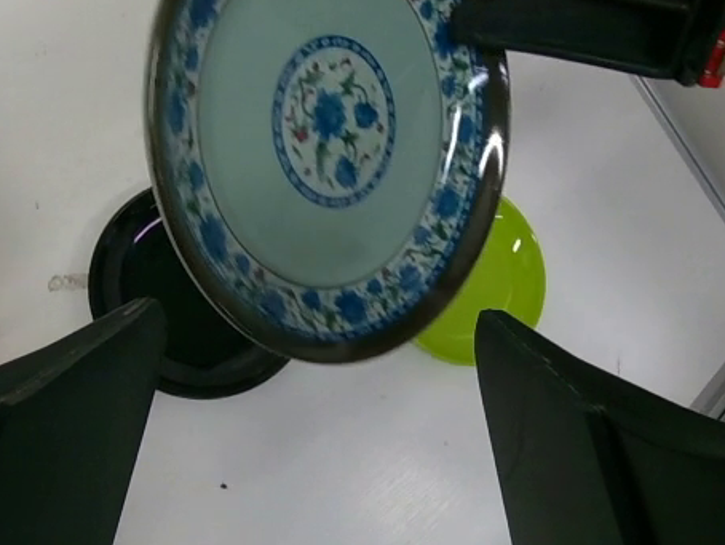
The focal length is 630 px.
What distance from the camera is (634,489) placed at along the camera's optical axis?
0.069m

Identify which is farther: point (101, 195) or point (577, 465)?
point (101, 195)

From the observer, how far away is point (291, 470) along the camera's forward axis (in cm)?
43.2

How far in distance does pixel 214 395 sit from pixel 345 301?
0.233m

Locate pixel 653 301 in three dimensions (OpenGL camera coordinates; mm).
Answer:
(273, -27, -596)

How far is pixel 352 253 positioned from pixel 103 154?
285 mm

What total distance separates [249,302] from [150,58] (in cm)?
7.2

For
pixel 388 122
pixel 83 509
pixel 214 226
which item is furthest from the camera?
pixel 388 122

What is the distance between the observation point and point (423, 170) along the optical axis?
22.6cm

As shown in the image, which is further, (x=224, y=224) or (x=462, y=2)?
(x=462, y=2)

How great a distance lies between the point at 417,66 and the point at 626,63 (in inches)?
2.97

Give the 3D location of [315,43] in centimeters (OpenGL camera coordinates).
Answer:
(-1.5, 7.0, -18.9)

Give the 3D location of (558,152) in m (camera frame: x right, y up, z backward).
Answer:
(0.181, 0.112, -0.584)

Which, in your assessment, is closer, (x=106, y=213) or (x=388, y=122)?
(x=388, y=122)

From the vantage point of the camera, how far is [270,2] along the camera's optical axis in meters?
0.174

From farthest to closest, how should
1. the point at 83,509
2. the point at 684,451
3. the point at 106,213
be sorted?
1. the point at 106,213
2. the point at 83,509
3. the point at 684,451

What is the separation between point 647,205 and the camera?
0.617 meters

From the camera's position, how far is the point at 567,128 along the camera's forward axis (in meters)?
0.595

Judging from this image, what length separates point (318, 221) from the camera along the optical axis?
19.9 cm

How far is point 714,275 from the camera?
2.088 feet

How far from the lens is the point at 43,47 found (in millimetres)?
418

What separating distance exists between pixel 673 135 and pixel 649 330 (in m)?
0.218

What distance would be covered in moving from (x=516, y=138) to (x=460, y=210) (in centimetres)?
36.8
